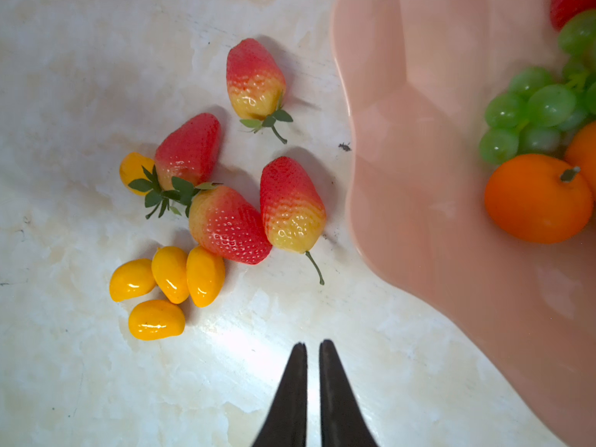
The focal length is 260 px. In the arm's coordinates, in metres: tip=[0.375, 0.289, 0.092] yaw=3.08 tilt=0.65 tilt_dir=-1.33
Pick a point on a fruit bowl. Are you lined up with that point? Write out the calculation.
Fruit bowl: at (413, 149)
Spot straight below the gripper: (341, 313)
Error right in the image: about 0.046 m
Error up in the image: about 0.091 m
Image right, in the arm's axes = (cos(yaw), sin(yaw)) = (cos(3.08), sin(3.08)) = (-0.998, 0.062)
Image up, in the arm's axes = (-sin(yaw), cos(yaw)) = (-0.062, -0.998)
Move = error right * image right + error up * image up = 0.046 * (-0.998, 0.062) + 0.091 * (-0.062, -0.998) = (-0.052, -0.088) m
Goal = tip + move = (0.375, 0.289) + (-0.052, -0.088) = (0.323, 0.201) m
Distance to move = sqrt((-0.052)^2 + (-0.088)^2) = 0.102 m
Lined up (within 0.02 m)? 0.102 >= 0.02, so no
